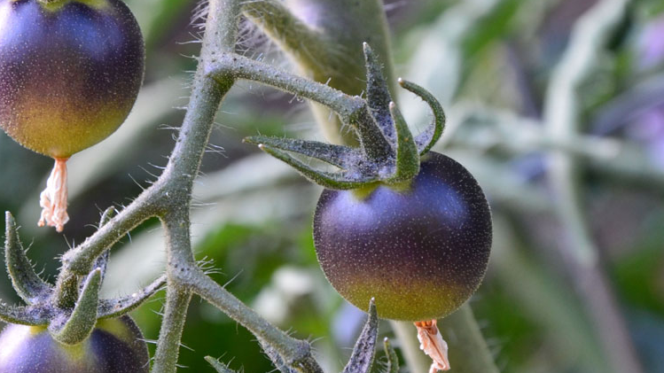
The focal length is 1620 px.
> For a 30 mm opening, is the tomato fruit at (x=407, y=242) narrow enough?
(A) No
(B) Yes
B
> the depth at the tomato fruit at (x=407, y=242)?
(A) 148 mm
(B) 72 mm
A
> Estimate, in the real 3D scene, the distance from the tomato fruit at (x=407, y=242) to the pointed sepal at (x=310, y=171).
12 mm
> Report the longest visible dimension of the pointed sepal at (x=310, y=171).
12 mm
